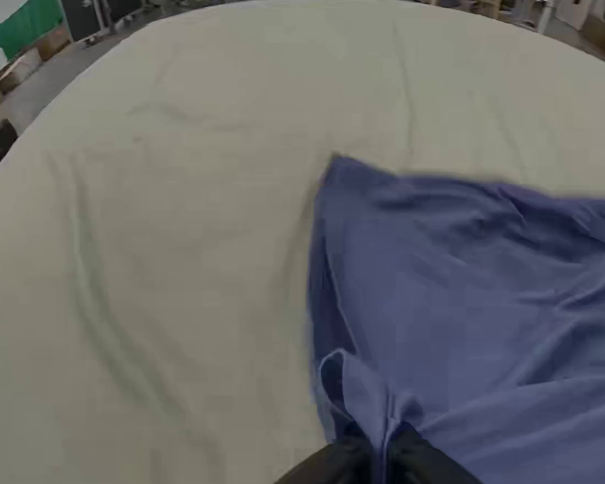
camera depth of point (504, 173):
10.8 inches.
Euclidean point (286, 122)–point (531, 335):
13.0 inches.
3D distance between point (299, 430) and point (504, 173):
12.0 inches.
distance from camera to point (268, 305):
8.9 inches.
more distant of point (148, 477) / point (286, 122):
Point (286, 122).
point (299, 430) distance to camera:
6.9 inches.
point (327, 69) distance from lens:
17.3 inches.
